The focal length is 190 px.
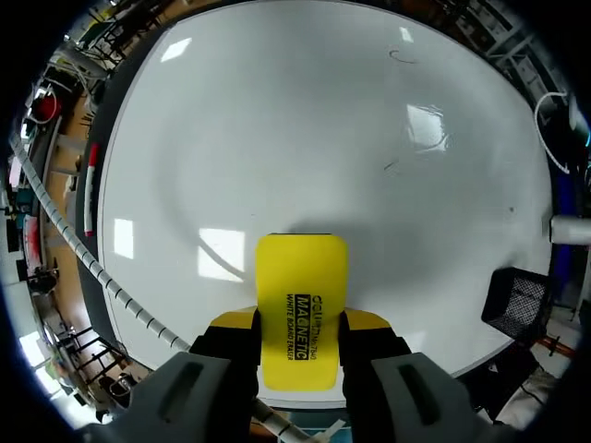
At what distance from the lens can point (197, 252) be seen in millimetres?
152

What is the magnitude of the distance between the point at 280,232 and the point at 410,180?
0.121 meters

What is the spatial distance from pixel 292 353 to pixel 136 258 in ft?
0.617

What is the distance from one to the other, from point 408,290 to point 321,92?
19.7 centimetres

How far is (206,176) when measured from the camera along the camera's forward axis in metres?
0.151

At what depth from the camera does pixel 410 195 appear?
14.8 centimetres

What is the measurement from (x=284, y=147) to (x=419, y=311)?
195mm

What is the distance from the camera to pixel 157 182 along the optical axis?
0.497ft

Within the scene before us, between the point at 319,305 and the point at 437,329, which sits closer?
the point at 319,305

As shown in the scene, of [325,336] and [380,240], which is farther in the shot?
[380,240]

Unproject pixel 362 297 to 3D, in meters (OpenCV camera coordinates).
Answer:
(0.052, 0.060, 0.150)

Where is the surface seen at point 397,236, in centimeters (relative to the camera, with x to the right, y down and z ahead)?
(8.2, 0.9, 14.9)

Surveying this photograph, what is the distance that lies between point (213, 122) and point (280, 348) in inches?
7.36

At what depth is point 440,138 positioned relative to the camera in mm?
146

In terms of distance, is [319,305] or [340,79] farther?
[340,79]

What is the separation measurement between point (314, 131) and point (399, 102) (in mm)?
97

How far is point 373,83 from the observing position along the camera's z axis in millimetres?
146

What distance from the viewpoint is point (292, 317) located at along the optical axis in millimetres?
91

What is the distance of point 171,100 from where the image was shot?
150 mm

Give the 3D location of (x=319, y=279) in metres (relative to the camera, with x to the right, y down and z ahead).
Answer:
(0.010, 0.026, 0.093)

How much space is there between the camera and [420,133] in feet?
0.482
